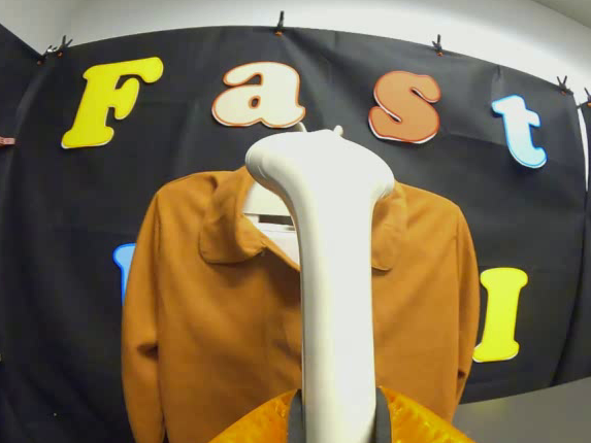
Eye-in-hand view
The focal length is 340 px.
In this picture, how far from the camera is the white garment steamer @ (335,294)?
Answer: about 4.8 in
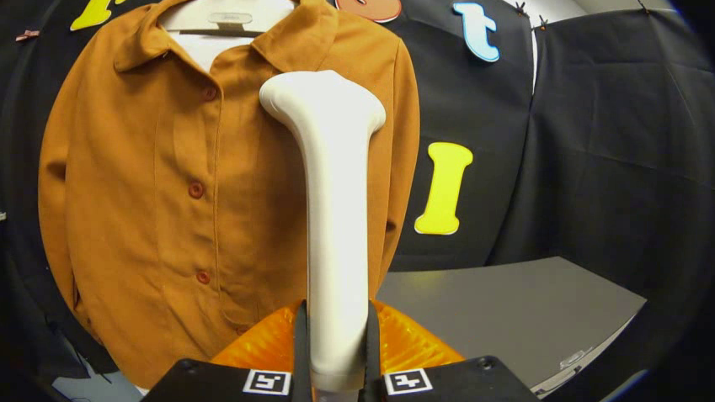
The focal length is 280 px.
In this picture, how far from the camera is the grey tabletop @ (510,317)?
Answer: about 12.6 in
